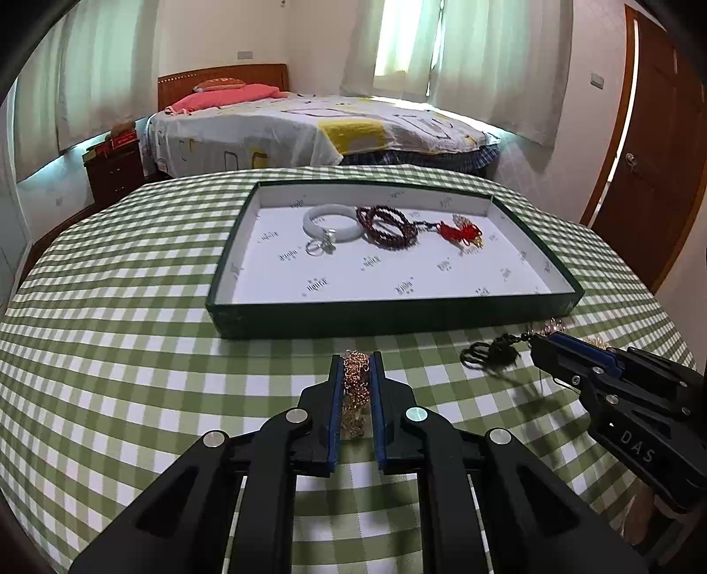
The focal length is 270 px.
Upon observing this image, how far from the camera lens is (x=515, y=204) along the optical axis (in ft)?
1.426

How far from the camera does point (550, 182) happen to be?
128.1cm

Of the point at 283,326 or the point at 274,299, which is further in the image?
the point at 274,299

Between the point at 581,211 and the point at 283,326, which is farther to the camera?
the point at 581,211

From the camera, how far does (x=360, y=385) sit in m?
0.119

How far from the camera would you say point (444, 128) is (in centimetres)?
105.9

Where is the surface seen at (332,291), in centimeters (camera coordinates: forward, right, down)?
(21.6, -1.9, -0.3)

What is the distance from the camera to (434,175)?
52.8 cm

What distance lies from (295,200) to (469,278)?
0.223 meters

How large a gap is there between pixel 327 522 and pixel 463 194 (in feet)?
1.282

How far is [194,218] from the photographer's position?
0.293 meters

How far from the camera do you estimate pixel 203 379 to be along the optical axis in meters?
0.148

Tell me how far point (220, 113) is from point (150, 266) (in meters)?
0.858

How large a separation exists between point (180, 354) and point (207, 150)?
39.05 inches

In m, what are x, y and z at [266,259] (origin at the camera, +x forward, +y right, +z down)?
(0.238, -0.083, -0.033)

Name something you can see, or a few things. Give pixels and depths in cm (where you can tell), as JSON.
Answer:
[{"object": "green tray", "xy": [389, 316], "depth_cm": 17.6}, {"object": "white bangle", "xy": [332, 219]}, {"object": "gold chain", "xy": [356, 389]}]

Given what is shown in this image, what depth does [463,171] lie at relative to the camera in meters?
1.199

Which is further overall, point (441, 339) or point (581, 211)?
point (581, 211)
